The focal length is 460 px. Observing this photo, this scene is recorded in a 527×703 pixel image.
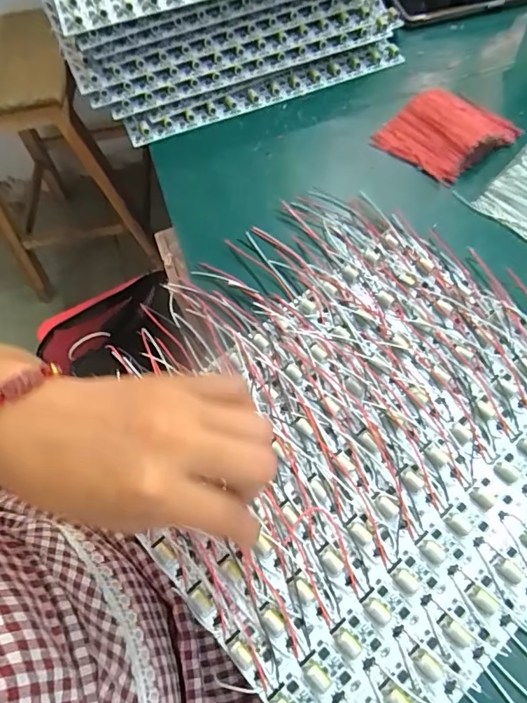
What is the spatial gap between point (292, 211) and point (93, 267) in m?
1.018

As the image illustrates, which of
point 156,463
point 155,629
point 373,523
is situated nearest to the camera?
point 156,463

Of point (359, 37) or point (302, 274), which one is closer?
point (302, 274)

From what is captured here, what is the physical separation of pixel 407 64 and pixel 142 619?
22.50 inches

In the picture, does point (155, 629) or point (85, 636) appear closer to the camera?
point (85, 636)

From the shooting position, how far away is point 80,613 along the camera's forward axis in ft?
0.917

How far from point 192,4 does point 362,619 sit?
524 mm

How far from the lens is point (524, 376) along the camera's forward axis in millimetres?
294

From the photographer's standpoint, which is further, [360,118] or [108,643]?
[360,118]

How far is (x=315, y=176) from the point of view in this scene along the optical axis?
0.436m

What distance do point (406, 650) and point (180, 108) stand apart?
50.1 centimetres

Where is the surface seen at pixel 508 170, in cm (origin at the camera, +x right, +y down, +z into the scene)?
(20.0, -14.3, 38.1)

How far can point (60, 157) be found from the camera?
150.1cm

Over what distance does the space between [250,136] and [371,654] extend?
0.451m

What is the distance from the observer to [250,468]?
0.658 ft

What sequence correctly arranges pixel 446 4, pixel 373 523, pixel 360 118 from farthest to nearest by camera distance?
pixel 446 4 → pixel 360 118 → pixel 373 523

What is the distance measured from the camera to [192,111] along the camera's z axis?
1.623 feet

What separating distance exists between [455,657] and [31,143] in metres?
1.556

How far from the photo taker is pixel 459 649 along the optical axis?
0.702ft

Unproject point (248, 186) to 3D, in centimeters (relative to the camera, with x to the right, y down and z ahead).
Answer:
(-1.2, -14.6, 44.8)

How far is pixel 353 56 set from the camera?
1.676 feet

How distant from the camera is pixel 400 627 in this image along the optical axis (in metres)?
0.224

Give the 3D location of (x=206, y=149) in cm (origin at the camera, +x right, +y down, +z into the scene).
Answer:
(-5.2, -19.0, 48.3)
